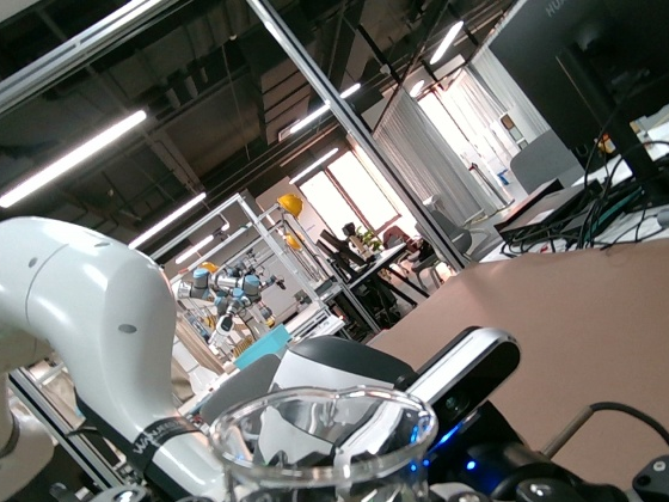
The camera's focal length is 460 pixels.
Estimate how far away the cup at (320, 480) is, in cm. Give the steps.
Physical size ≈ 4.7 cm
Opposite edges: (226, 480), (425, 480)
Apparent size = 425 − 226 = 199 px
Depth = focal length × physical size ÷ apparent size = 460 × 4.7 ÷ 199 = 10.9 cm
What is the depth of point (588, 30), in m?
0.831
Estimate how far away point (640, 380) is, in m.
0.455
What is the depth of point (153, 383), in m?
0.412
